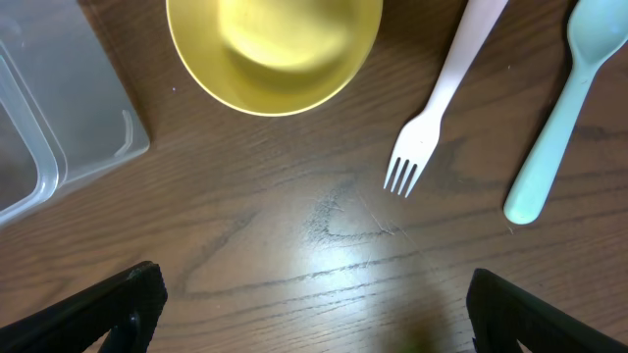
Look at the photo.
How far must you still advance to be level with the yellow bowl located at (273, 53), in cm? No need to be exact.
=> Approx. 16 centimeters.
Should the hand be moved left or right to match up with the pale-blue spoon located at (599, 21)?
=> Right.
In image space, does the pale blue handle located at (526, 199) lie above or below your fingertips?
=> The pale blue handle located at (526, 199) appears above the fingertips in the picture.
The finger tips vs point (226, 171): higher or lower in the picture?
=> The finger tips are lower in the picture.
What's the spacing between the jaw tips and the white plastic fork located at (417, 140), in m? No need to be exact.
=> Something like 0.15 meters.
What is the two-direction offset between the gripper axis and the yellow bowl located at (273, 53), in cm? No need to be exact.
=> In the tool frame, pointing the fingers straight at the yellow bowl located at (273, 53) calls for a shift of 3 centimeters to the left and 6 centimeters up.
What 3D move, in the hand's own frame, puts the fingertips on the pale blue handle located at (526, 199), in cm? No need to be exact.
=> Move the gripper 14 centimeters to the right, 3 centimeters down and 11 centimeters forward.
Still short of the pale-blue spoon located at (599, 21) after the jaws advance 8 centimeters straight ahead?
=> yep
